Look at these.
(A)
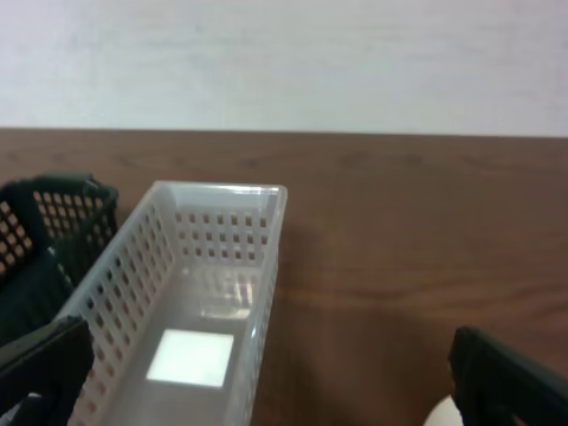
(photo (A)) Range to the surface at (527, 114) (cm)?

roughly 56.1 cm

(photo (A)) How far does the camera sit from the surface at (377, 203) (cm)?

roughly 45.7 cm

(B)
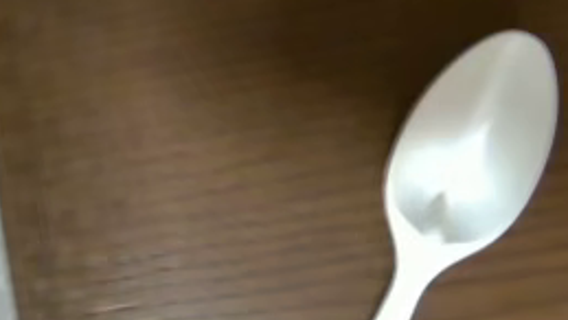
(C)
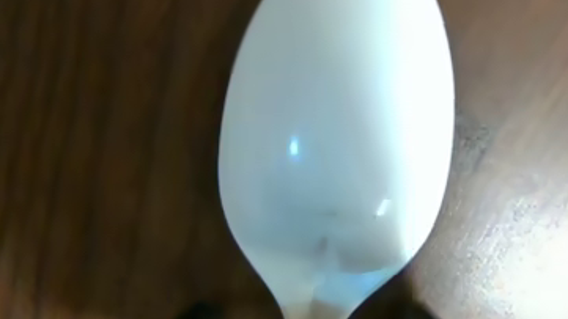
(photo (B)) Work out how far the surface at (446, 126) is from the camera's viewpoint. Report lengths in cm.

roughly 19.6 cm

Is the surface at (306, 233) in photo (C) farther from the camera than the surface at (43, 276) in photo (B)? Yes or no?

no

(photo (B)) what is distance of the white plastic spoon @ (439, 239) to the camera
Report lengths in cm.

roughly 20.2 cm

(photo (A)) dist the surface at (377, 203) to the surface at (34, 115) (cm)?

roughly 61.5 cm

